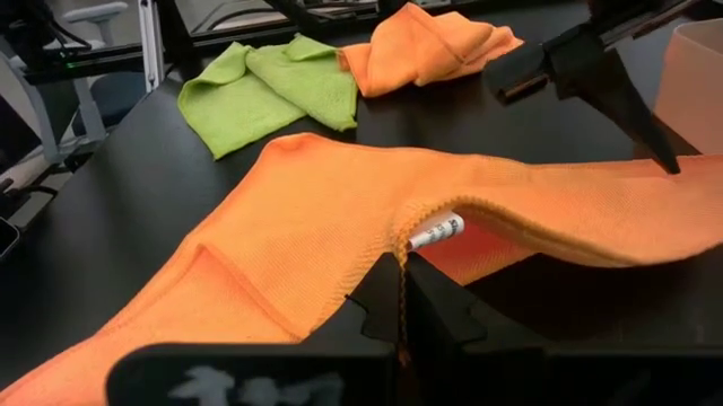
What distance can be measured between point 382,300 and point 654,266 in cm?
21.6

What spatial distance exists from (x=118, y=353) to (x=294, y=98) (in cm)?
29.2

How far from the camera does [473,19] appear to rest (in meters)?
0.536

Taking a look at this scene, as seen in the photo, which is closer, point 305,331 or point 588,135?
point 305,331

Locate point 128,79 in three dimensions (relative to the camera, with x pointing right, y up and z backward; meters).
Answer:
(-0.862, 0.461, -1.330)

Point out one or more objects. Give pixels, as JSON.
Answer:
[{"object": "small white label", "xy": [435, 235]}]

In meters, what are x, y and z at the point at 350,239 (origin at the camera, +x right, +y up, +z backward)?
(-0.008, -0.023, -0.243)

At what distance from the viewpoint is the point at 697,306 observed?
190 mm

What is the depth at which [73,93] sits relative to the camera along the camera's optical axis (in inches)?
50.81

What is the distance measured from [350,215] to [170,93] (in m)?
0.378

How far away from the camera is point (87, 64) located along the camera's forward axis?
1.998 ft

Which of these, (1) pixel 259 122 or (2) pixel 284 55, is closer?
(1) pixel 259 122

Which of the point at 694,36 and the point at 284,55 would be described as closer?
the point at 694,36

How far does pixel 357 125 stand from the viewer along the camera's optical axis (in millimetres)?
365

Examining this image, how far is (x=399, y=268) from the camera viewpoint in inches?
3.60

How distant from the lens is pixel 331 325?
64 mm

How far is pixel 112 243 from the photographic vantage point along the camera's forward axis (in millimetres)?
288

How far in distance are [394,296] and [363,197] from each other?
0.201 meters
